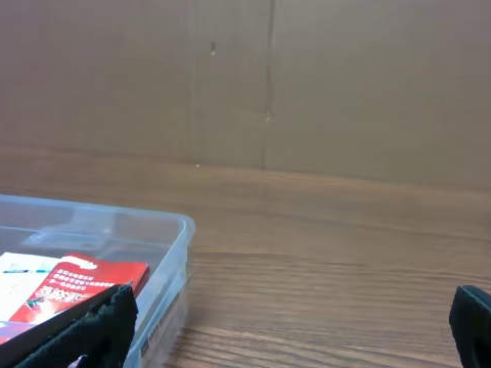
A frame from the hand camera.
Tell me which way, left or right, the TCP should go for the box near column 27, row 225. Left.
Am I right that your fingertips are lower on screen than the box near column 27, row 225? Yes.
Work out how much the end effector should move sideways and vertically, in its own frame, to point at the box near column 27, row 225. 25.3 centimeters left, 9.8 centimeters down.
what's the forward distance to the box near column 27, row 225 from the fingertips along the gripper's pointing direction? About 19.7 centimeters.
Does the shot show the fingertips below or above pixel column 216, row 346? Above.
